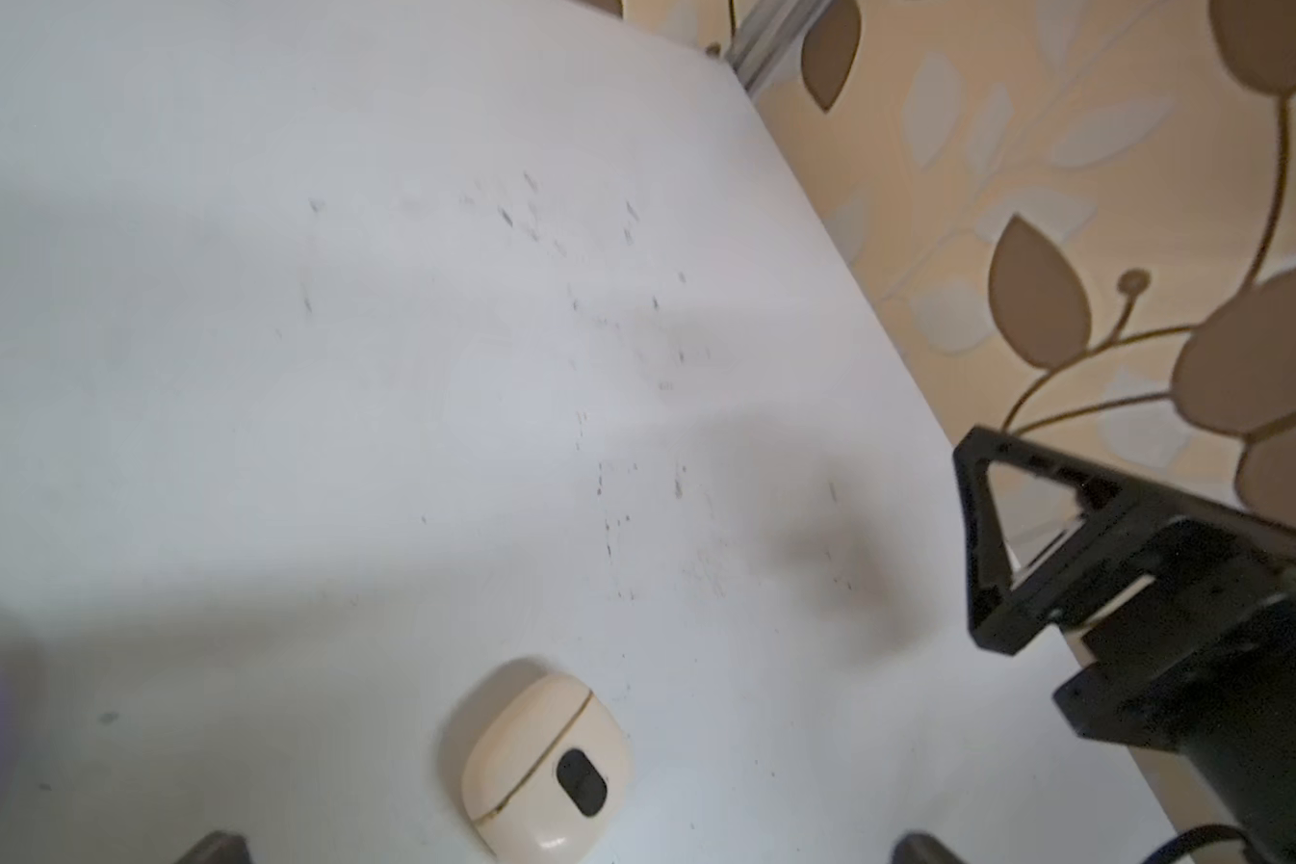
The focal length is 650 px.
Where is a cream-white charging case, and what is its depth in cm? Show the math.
Position in the image: (551, 760)
Endpoints: (485, 841), (611, 715)
Apparent size = √((611 - 485)² + (841 - 715)²) = 178 px
Physical size ≈ 5.2 cm
Depth = focal length · physical size / apparent size = 650 · 5.2 / 178 = 19.0 cm
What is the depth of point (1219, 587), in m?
0.169
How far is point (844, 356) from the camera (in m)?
0.446
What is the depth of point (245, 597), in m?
0.189
